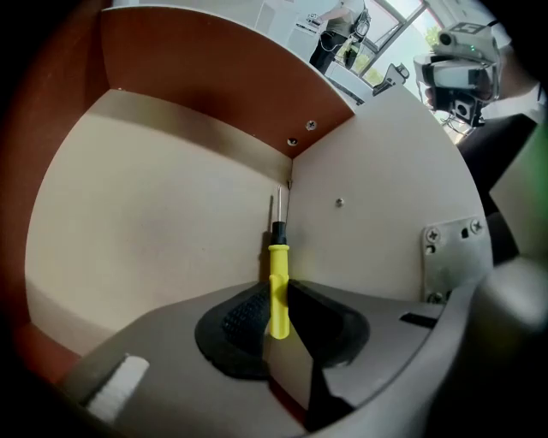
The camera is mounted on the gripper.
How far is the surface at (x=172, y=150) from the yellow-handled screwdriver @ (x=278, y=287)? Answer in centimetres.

15.3 centimetres

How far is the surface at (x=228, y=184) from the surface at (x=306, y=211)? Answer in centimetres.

7.8 centimetres

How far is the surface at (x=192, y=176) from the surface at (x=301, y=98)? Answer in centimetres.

12.0 centimetres

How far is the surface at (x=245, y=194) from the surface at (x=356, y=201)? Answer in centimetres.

9.5 centimetres

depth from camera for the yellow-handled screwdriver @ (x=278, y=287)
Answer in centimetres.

10.5 centimetres

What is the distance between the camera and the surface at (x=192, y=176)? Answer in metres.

0.097 metres

